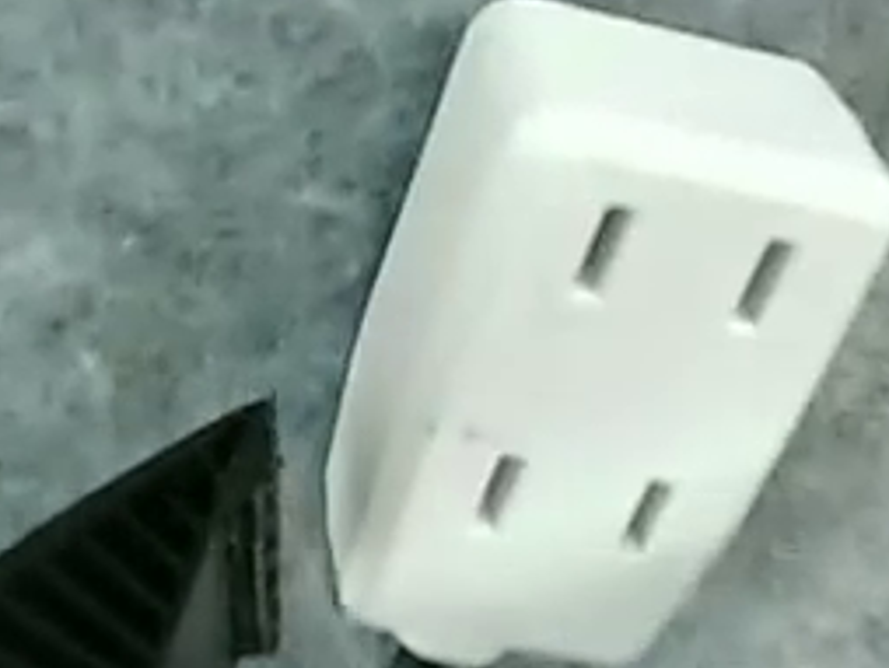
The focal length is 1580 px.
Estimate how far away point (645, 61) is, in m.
0.111
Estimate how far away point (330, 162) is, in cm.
12.3
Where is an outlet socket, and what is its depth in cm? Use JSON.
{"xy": [607, 320], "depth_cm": 10.8}
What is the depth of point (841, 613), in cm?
15.0
